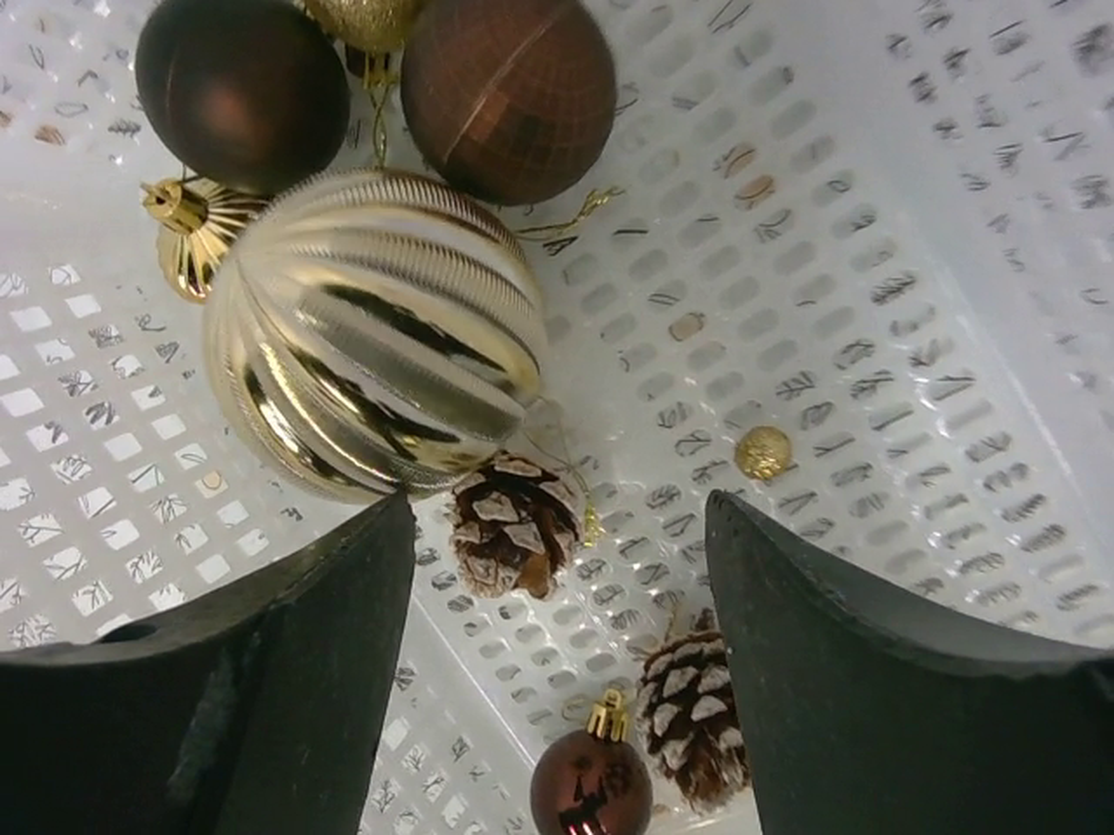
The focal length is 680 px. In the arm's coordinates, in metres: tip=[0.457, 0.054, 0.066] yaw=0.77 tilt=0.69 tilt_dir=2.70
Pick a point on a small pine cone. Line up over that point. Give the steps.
Small pine cone: at (516, 521)
Going straight down, the gripper lands at: (608, 452)
Gap right in the image ~ -0.016 m
Gap up in the image ~ -0.011 m
Image right, in the arm's axes = (cos(yaw), sin(yaw)) = (cos(0.77), sin(0.77)) = (0.718, 0.696)
Image up, in the arm's axes = (-sin(yaw), cos(yaw)) = (-0.696, 0.718)
Move = gap right * image right + gap up * image up = -0.016 * (0.718, 0.696) + (-0.011) * (-0.696, 0.718) = (-0.004, -0.019) m
New position = tip + move = (0.457, 0.054) + (-0.004, -0.019) = (0.453, 0.035) m
Distance to move = sqrt((-0.004)**2 + (-0.019)**2) = 0.019 m
Lined up before the move (within 0.02 m)? 0.019 < 0.02, so yes
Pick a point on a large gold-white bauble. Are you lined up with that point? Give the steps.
Large gold-white bauble: at (376, 331)
Going straight down, the gripper lands at: (608, 452)
Gap right in the image ~ -0.029 m
Gap up in the image ~ 0.041 m
Image right, in the arm's axes = (cos(yaw), sin(yaw)) = (cos(0.77), sin(0.77)) = (0.718, 0.696)
Image up, in the arm's axes = (-sin(yaw), cos(yaw)) = (-0.696, 0.718)
Move = gap right * image right + gap up * image up = -0.029 * (0.718, 0.696) + 0.041 * (-0.696, 0.718) = (-0.049, 0.009) m
New position = tip + move = (0.457, 0.054) + (-0.049, 0.009) = (0.408, 0.063) m
Distance to move = sqrt((-0.049)**2 + 0.009**2) = 0.050 m
Lined up (within 0.02 m)? 0.050 >= 0.02, so no
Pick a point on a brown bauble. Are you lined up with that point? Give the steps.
Brown bauble: at (509, 79)
Going straight down, the gripper lands at: (608, 452)
Gap right in the image ~ -0.010 m
Gap up in the image ~ 0.089 m
Image right, in the arm's axes = (cos(yaw), sin(yaw)) = (cos(0.77), sin(0.77)) = (0.718, 0.696)
Image up, in the arm's axes = (-sin(yaw), cos(yaw)) = (-0.696, 0.718)
Move = gap right * image right + gap up * image up = -0.010 * (0.718, 0.696) + 0.089 * (-0.696, 0.718) = (-0.069, 0.057) m
New position = tip + move = (0.457, 0.054) + (-0.069, 0.057) = (0.388, 0.111) m
Distance to move = sqrt((-0.069)**2 + 0.057**2) = 0.089 m
Lined up (within 0.02 m)? 0.089 >= 0.02, so no
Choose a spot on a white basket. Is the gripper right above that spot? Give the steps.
White basket: at (853, 253)
Going straight down, the gripper lands at: (608, 452)
Gap right in the image ~ 0.061 m
Gap up in the image ~ 0.055 m
Image right, in the arm's axes = (cos(yaw), sin(yaw)) = (cos(0.77), sin(0.77)) = (0.718, 0.696)
Image up, in the arm's axes = (-sin(yaw), cos(yaw)) = (-0.696, 0.718)
Move = gap right * image right + gap up * image up = 0.061 * (0.718, 0.696) + 0.055 * (-0.696, 0.718) = (0.006, 0.082) m
New position = tip + move = (0.457, 0.054) + (0.006, 0.082) = (0.463, 0.136) m
Distance to move = sqrt(0.006**2 + 0.082**2) = 0.082 m
Lined up (within 0.02 m)? 0.082 >= 0.02, so no
